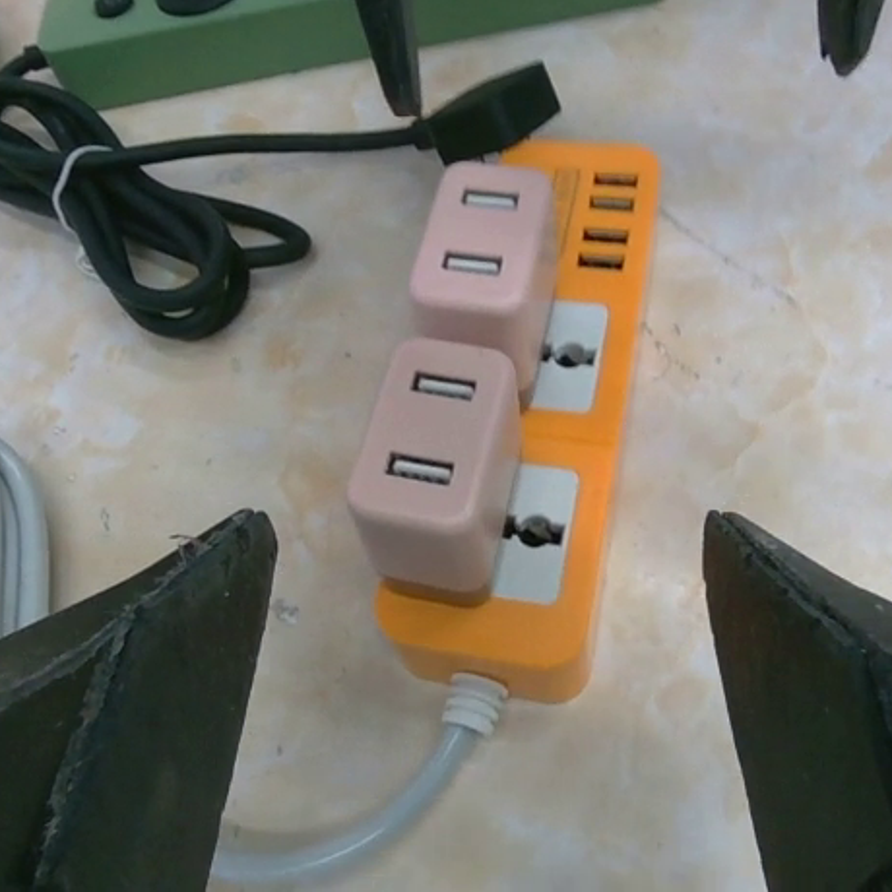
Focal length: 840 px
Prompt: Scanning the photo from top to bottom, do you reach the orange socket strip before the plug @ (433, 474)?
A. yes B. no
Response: B

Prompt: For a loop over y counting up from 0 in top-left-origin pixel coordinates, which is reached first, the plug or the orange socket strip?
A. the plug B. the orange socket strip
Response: A

